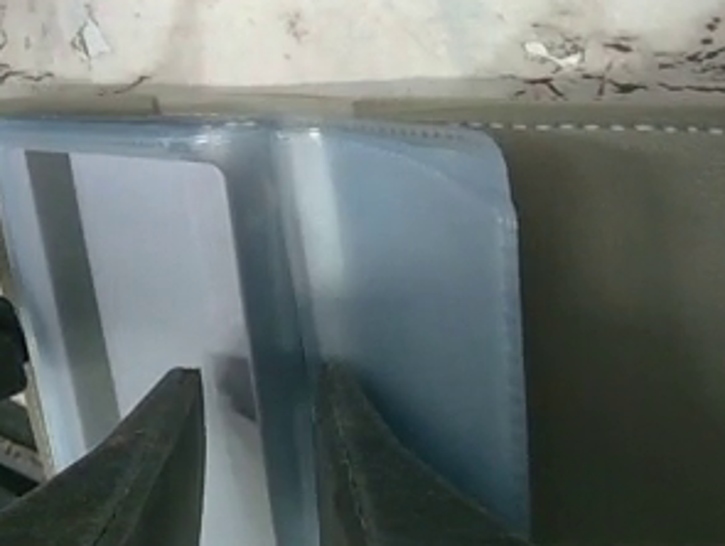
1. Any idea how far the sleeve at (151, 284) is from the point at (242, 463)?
That's roughly 1.3 in.
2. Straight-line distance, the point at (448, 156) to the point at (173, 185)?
Straight line: 1.9 in.
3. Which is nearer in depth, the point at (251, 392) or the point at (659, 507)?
The point at (659, 507) is in front.
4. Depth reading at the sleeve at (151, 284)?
6.3 in.
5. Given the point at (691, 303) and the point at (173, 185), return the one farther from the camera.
That would be the point at (173, 185).
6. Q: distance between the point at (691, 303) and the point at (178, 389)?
Roughly 2.6 in in a straight line.
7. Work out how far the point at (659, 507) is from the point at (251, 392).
2.5 in
